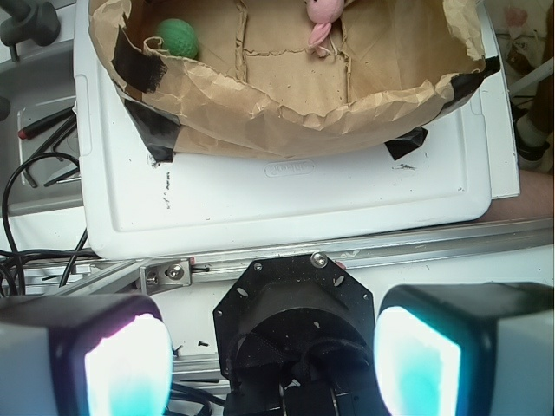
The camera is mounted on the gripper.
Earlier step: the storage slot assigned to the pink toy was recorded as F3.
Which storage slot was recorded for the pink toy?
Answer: The pink toy was assigned to slot F3.
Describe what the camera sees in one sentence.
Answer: A brown paper bag with black tape on its edges sits open on a white plastic lid, holding a green ball and a pink toy, with metal rails, black cables and the gripper's glowing fingers nearer the camera.
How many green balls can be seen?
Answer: Just one.
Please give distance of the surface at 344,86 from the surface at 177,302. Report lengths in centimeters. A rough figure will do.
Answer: 27 cm
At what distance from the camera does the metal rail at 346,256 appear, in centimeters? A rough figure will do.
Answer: 27 cm
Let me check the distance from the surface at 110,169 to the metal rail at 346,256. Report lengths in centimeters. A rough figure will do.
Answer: 25 cm
